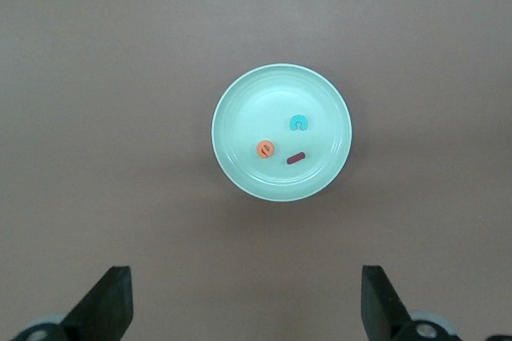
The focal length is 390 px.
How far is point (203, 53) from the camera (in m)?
0.560
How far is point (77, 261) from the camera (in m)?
0.612
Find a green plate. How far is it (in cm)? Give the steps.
Position in the image: (260, 105)
Opposite edges: (212, 132), (351, 132)
Size in pixels = 351 - 212 = 139 px
True size ~ 19.6 cm
Distance = focal length * true size / size in pixels = 390 * 19.6 / 139 = 55.0 cm
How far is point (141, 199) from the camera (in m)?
0.595
